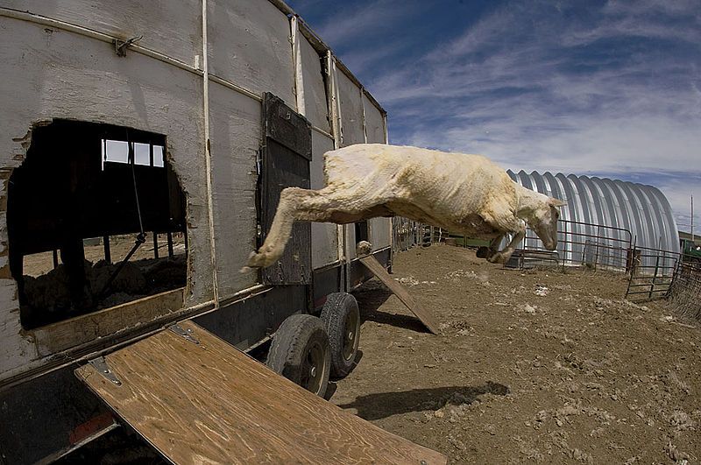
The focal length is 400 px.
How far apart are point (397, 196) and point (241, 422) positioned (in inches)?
68.2

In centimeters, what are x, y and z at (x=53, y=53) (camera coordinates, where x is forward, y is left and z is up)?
(213, 158, 95)

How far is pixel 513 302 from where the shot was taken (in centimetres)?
934

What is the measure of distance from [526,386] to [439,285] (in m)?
6.12

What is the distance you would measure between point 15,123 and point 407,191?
88.5 inches

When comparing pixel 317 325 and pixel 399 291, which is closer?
pixel 317 325

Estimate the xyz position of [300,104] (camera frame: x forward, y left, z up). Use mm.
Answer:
(5016, 617, 1596)

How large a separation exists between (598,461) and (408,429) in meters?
1.71

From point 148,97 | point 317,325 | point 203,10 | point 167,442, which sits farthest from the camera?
point 317,325

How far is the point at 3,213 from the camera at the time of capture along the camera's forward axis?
1.93 metres

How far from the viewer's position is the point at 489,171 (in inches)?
124

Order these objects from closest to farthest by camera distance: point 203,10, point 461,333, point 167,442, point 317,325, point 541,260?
1. point 167,442
2. point 203,10
3. point 317,325
4. point 461,333
5. point 541,260

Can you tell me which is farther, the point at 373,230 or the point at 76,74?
the point at 373,230

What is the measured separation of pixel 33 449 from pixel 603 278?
49.4ft

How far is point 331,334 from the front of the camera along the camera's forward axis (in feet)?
16.5

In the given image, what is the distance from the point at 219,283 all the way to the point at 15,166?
168 cm

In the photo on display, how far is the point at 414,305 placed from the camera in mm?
7113

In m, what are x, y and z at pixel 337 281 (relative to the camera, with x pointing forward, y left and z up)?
(6.18, 0.20, -0.75)

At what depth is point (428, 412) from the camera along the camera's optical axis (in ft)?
14.6

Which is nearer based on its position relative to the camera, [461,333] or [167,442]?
[167,442]

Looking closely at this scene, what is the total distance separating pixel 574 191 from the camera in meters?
18.8

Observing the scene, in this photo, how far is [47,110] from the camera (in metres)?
2.10

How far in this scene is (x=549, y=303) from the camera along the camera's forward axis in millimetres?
9414
